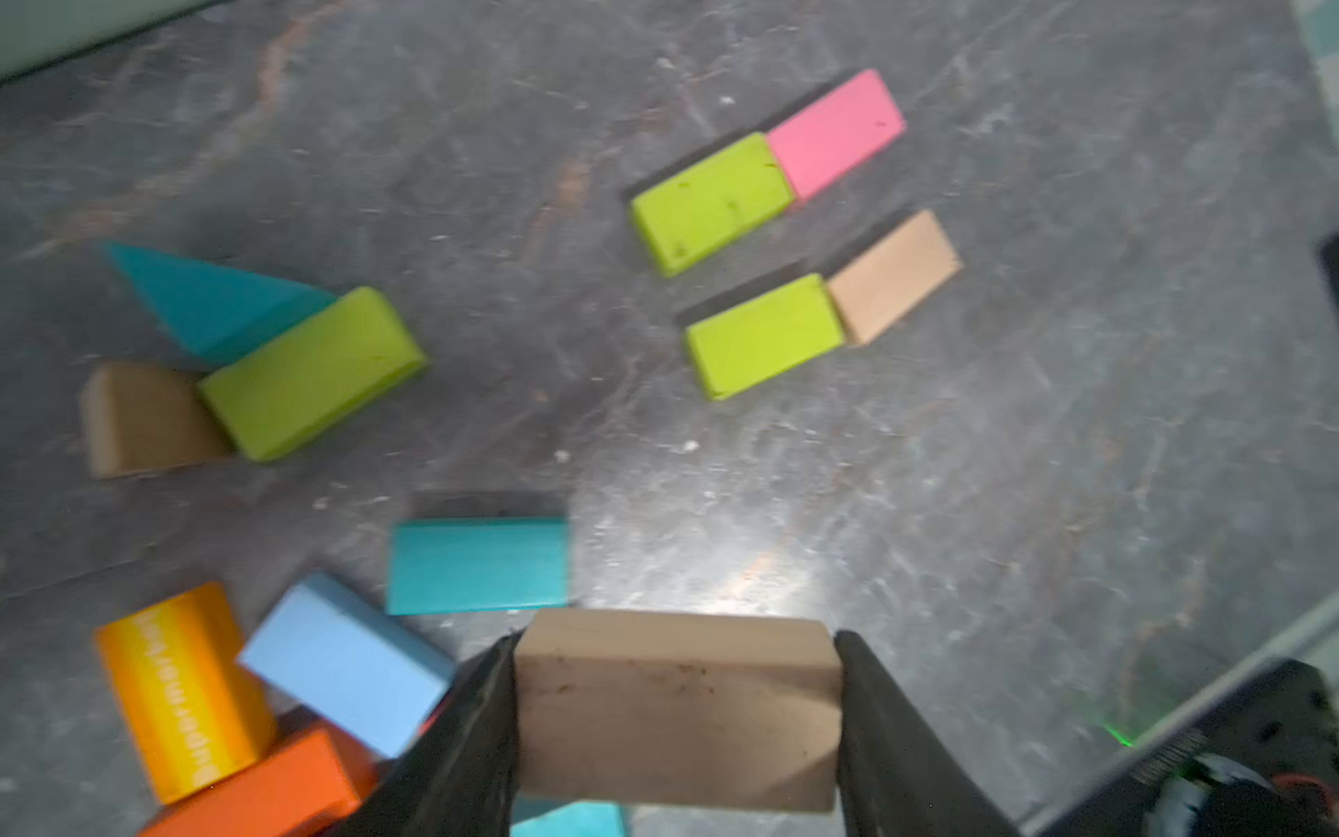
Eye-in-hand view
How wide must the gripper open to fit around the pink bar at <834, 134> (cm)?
3.1 cm

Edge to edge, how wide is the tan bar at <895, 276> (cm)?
3.0 cm

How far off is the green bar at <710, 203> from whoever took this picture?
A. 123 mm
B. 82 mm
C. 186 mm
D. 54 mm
C

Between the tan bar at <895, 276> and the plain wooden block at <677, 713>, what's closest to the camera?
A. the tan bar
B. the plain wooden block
B

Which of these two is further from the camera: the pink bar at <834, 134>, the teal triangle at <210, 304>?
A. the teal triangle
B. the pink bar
B

